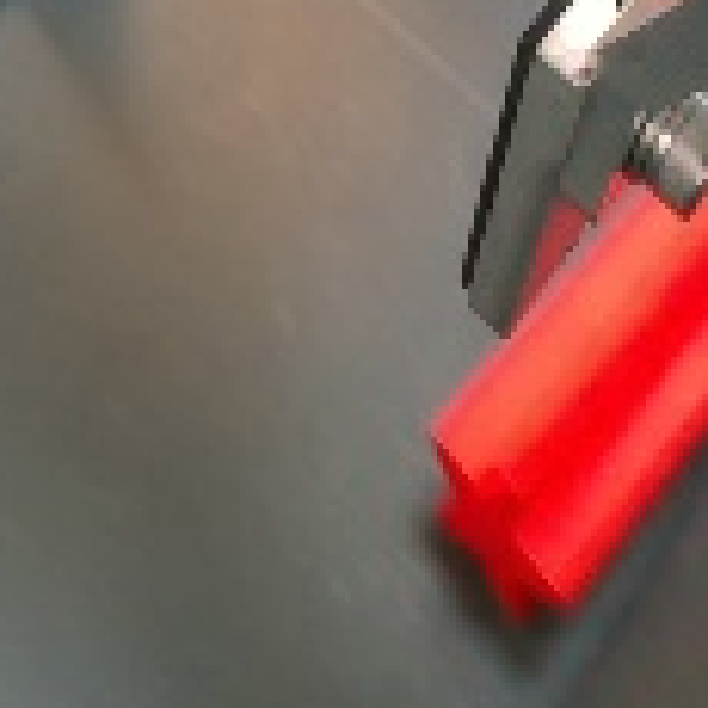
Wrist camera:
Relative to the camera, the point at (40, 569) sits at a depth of 20.5 centimeters.
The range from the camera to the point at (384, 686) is 20.4 centimeters.
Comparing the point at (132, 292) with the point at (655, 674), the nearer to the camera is the point at (655, 674).
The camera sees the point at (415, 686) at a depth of 20.5 centimeters.
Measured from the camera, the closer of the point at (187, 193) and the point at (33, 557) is the point at (33, 557).
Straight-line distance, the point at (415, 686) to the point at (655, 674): 4.6 centimeters.
